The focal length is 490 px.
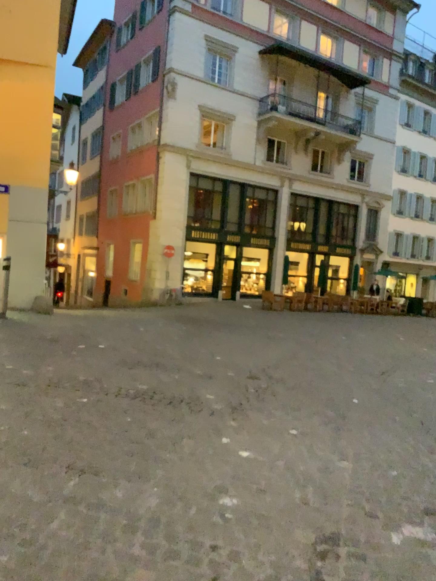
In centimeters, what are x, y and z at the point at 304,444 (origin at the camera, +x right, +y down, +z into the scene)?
(65, 121, 364)

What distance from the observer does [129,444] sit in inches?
132

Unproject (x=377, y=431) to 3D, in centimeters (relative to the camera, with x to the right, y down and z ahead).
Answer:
(132, 122, 401)

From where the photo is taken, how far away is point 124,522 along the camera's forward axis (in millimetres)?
2398

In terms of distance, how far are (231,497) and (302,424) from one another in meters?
1.50

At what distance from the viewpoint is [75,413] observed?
391 cm

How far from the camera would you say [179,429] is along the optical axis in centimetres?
376

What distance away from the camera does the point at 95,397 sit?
4.39 m

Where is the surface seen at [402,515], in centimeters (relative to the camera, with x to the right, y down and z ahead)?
(101, 126, 264)

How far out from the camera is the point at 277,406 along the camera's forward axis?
4551 mm

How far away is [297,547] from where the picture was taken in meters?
2.31

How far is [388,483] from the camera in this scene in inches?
120

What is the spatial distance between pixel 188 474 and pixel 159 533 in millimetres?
661

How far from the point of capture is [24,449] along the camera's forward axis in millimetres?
3131

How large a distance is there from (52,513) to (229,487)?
99 cm
